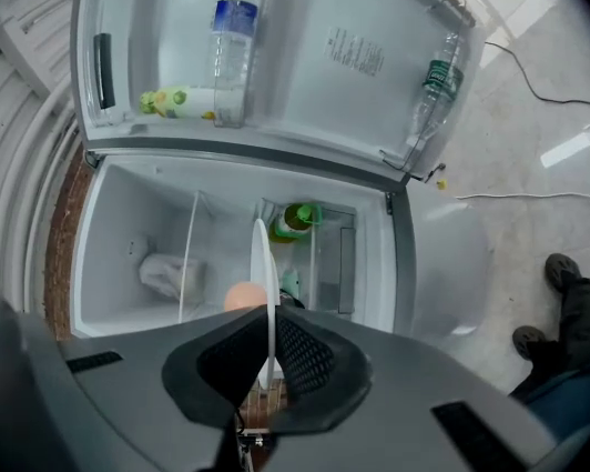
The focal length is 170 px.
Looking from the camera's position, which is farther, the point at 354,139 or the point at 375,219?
the point at 375,219

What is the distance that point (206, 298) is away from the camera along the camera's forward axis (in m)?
0.65

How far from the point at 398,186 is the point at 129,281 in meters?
0.83

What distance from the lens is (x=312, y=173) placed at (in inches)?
13.90

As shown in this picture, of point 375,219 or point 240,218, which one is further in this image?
point 240,218

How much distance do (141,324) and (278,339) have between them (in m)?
0.49

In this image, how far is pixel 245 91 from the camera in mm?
169

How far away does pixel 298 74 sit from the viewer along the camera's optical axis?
19.8cm

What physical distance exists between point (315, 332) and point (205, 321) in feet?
0.19

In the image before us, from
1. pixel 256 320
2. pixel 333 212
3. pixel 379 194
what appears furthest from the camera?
pixel 333 212

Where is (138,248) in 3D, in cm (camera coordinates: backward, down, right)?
(-41.9, 4.8, -51.7)

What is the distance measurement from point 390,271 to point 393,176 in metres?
0.24

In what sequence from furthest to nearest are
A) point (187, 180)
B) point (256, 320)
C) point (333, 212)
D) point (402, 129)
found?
point (333, 212)
point (187, 180)
point (402, 129)
point (256, 320)

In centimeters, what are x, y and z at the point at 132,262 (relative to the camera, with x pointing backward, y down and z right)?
(-39.2, 9.3, -51.4)

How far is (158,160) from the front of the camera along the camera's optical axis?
288 millimetres

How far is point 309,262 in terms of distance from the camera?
0.56 meters

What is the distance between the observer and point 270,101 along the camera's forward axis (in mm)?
221

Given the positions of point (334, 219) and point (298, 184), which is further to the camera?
point (334, 219)

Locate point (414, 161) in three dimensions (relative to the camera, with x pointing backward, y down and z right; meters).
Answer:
(-0.310, -0.158, 0.264)

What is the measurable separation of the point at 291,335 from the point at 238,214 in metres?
0.66

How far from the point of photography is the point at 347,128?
274mm

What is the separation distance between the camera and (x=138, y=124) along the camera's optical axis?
188 millimetres

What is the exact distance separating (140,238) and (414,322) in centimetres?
83.3
